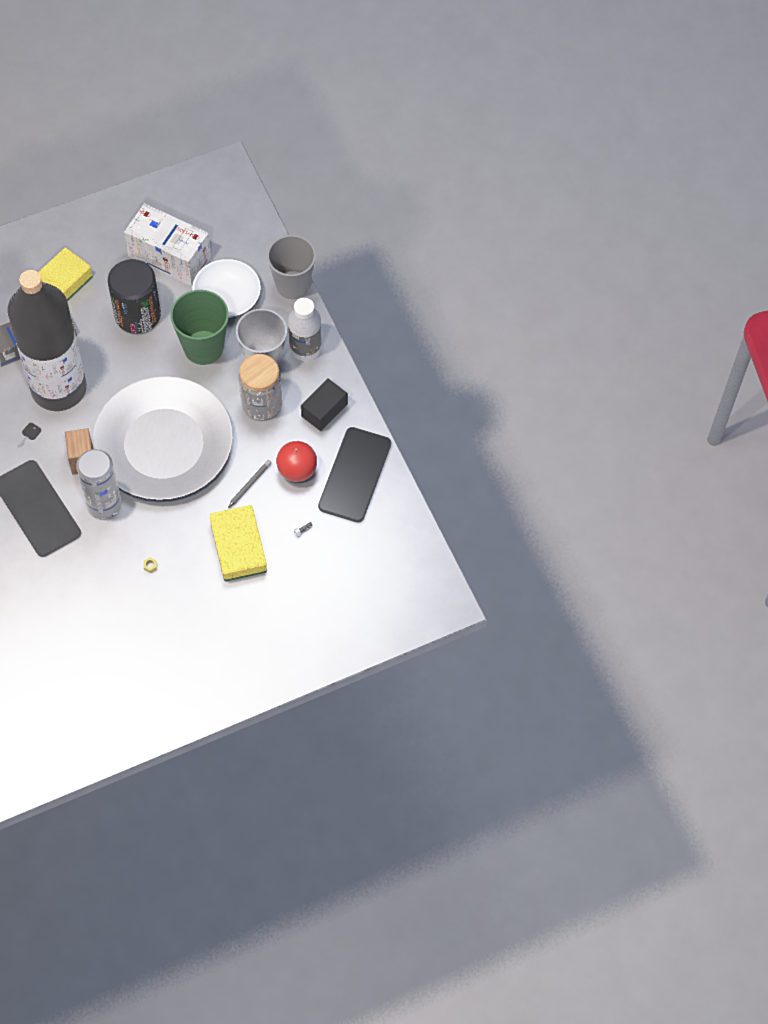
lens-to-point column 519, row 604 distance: 3.98 m
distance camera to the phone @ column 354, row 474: 3.03 m
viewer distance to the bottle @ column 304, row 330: 3.04 m
